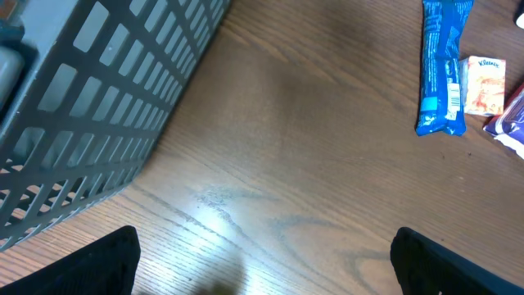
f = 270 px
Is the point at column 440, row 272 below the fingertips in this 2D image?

Yes.

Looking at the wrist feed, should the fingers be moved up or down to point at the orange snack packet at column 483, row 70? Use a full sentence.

From the wrist cam's viewpoint, getting the tool on the orange snack packet at column 483, row 70 means going up.

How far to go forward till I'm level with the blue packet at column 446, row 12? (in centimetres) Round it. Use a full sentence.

The forward offset of the blue packet at column 446, row 12 from the gripper's fingertips along the gripper's axis is 33 centimeters.

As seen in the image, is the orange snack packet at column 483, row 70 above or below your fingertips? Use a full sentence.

The orange snack packet at column 483, row 70 appears above the fingertips in the image.

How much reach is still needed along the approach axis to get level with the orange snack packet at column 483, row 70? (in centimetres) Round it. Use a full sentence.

The approach-axis offset between the TCP and the orange snack packet at column 483, row 70 is 29 centimeters.

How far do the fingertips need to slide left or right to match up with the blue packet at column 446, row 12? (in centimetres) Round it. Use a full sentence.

Measured left/right from the fingertips, the blue packet at column 446, row 12 sits 25 centimeters right.

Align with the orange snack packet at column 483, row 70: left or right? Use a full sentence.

Horizontally, the orange snack packet at column 483, row 70 is offset from the gripper to the right.

